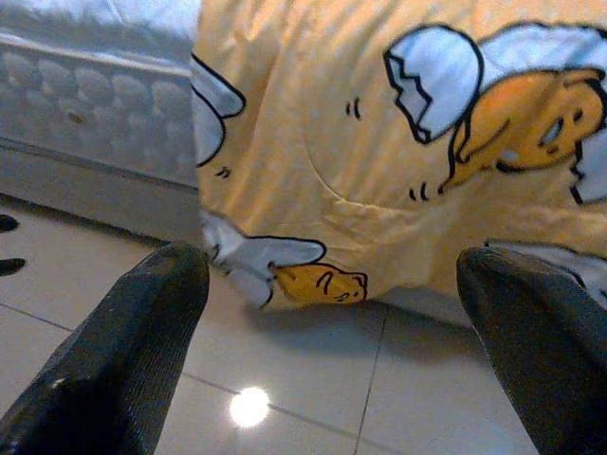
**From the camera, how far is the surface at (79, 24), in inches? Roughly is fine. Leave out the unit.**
21

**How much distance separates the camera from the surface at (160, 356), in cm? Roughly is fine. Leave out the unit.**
7

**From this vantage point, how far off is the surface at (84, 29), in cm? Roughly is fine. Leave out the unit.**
54

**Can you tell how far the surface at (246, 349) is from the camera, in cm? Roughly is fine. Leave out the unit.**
80

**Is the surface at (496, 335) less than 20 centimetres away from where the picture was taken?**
yes

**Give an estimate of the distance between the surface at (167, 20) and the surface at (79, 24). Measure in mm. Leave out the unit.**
143

